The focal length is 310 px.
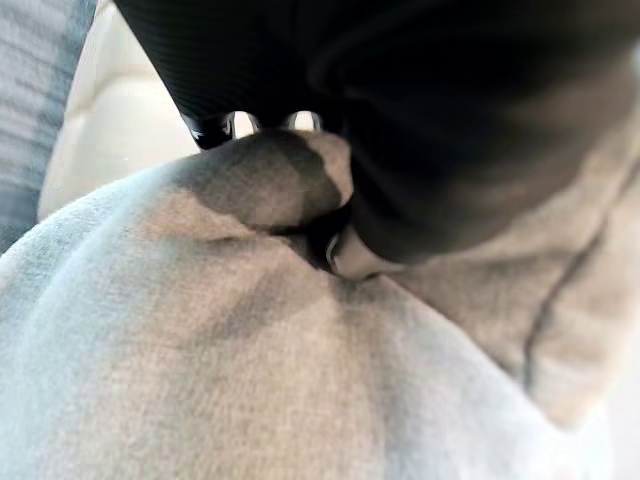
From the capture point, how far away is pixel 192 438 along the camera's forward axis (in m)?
0.072

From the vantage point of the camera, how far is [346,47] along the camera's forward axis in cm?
4.9

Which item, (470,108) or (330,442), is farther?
(330,442)

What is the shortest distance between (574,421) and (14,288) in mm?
189

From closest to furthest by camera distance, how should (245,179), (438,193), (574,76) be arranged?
(574,76) → (438,193) → (245,179)

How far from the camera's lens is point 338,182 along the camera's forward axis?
92mm

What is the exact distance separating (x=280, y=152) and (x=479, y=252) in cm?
6.7

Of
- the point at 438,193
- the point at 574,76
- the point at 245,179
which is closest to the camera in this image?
the point at 574,76

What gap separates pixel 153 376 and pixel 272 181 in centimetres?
5.9

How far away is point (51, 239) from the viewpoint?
93mm

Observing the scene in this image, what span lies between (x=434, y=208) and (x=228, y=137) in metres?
0.077

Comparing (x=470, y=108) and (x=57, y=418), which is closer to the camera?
(x=470, y=108)

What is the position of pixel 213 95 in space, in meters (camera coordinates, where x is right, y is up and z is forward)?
(-0.029, 0.042, 0.080)

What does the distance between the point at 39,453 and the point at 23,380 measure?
0.022m

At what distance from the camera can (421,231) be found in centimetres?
7.2

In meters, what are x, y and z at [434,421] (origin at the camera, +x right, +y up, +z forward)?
(0.028, -0.042, 0.081)

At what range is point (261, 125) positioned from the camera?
0.298 feet

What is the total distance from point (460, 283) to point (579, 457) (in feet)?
0.197

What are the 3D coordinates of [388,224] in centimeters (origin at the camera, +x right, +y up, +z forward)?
(1.5, 0.8, 7.5)

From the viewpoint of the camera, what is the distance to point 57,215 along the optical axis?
9.5 centimetres

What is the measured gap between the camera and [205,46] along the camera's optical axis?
0.207 feet

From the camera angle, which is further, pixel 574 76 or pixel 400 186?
pixel 400 186

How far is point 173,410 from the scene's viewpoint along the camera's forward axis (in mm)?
75
